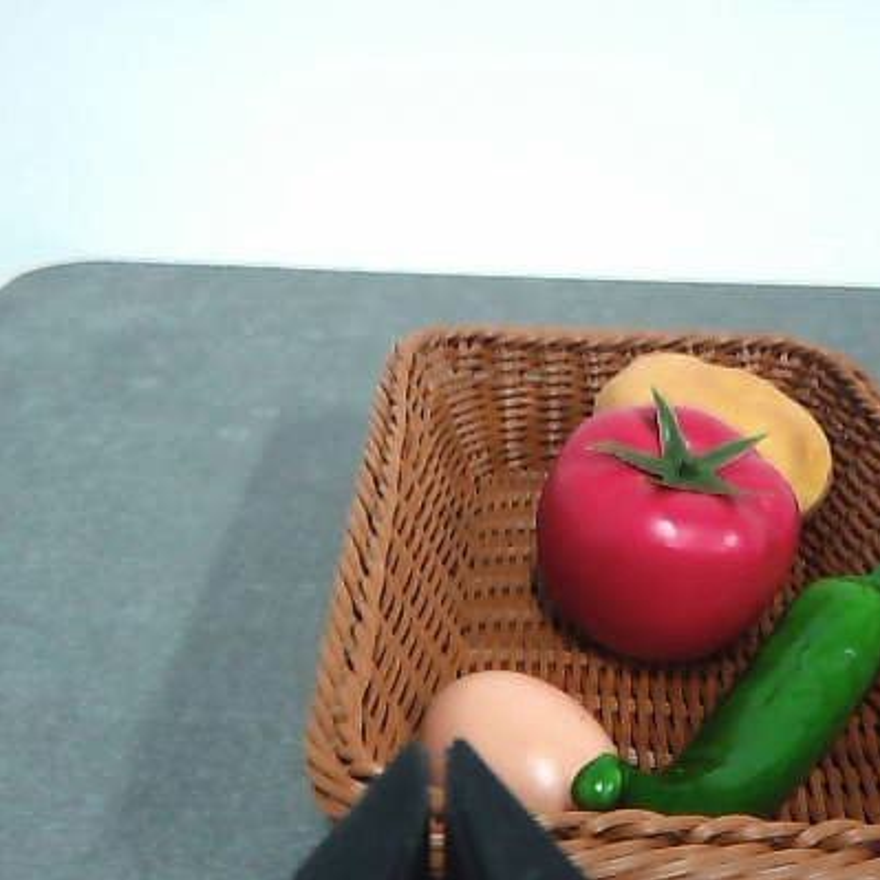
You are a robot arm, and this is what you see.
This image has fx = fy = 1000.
To bring the tool in line with the green pepper, nudge it right.
To reach the tomato, the hand has to go right.
Looking down the gripper's axis, the fingertips are behind the egg by 0.11 m.
Relative to my fingers, the egg is on my right.
Only counting the approach direction, the green pepper is forward of the fingertip plane by 0.13 m.
Depth-wise, along the approach, the yellow fruit lies in front of the fingers by 0.27 m.
